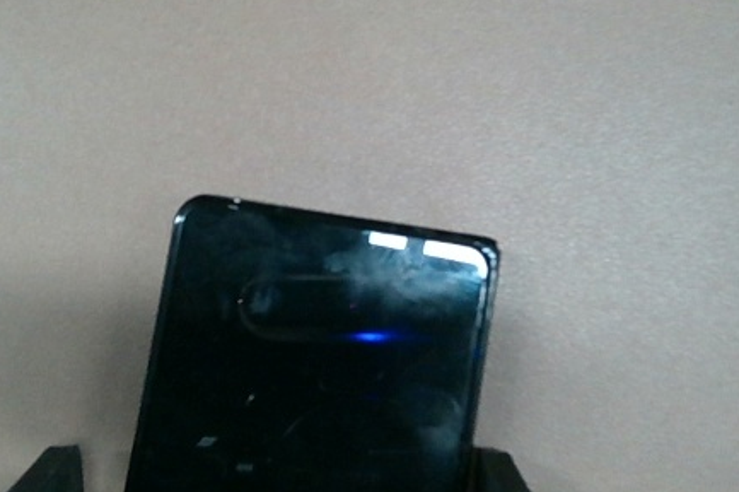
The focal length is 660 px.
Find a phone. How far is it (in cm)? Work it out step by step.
Location: (301, 456)
Edge pixels: (140, 410), (469, 462)
Size in the image = √((469 − 140)² + (462 − 410)²) = 333 px
True size ≈ 6.9 cm
Distance = focal length × true size / size in the image = 660 × 6.9 / 333 = 13.7 cm
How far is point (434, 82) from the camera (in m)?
0.156
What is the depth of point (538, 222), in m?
0.151
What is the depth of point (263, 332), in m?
0.138
